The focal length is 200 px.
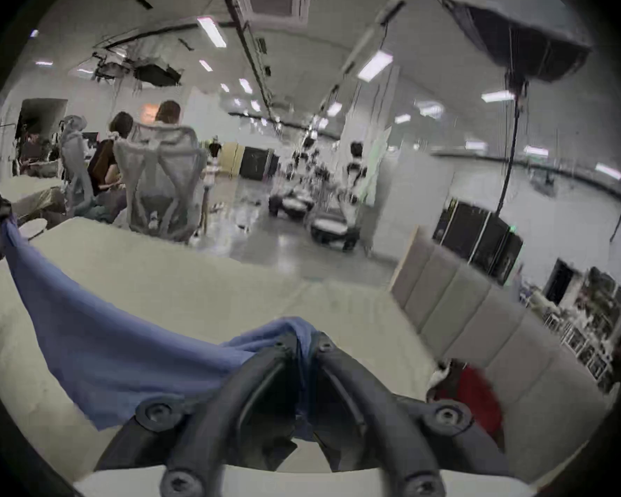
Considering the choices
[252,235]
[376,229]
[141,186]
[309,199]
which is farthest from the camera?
[309,199]

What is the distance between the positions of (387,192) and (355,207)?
0.716 meters

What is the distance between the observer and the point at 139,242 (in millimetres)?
729

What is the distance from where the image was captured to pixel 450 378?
14.97 inches

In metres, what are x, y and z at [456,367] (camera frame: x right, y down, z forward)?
(0.416, 0.337, 0.396)

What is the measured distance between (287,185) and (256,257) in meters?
1.891

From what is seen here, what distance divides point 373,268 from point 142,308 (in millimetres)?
2620

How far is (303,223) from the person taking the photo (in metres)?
3.738

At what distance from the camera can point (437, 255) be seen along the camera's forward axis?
69.9 cm

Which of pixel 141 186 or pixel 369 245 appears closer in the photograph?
pixel 141 186

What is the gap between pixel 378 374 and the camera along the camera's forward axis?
19.90 inches

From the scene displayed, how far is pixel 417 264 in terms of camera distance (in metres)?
0.793

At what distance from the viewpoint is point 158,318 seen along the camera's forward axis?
0.444 m

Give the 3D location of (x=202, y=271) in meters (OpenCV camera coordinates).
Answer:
(-0.437, 0.095, 0.730)

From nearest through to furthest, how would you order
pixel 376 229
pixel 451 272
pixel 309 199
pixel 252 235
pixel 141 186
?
pixel 451 272 → pixel 141 186 → pixel 252 235 → pixel 376 229 → pixel 309 199

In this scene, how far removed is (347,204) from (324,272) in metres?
1.175

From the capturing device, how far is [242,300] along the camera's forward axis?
0.664 meters

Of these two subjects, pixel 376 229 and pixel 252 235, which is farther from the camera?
pixel 376 229

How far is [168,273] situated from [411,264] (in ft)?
3.379

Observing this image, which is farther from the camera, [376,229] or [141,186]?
[376,229]

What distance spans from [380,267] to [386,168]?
1.487 metres

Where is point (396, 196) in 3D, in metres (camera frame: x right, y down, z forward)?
(1.269, -0.754, 2.688)

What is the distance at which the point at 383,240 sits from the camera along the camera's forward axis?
2.940m
